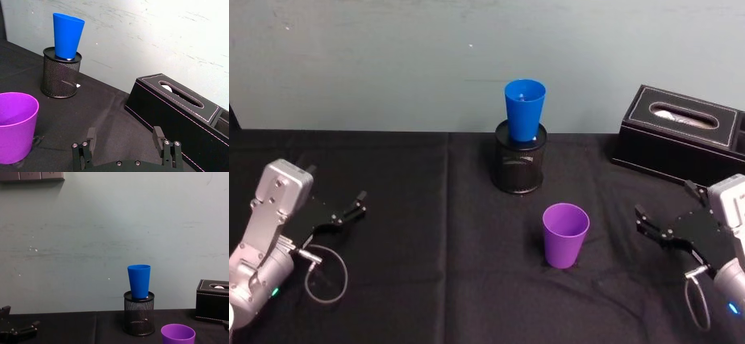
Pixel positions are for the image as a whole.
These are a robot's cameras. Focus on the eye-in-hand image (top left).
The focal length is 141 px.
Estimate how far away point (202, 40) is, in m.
0.553
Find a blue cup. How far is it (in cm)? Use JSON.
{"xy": [67, 35], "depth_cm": 27.9}
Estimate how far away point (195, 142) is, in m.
0.264
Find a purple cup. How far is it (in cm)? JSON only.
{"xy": [16, 125], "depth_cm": 14.7}
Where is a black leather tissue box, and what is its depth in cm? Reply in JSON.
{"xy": [175, 104], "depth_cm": 27.8}
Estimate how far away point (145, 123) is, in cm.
33.9
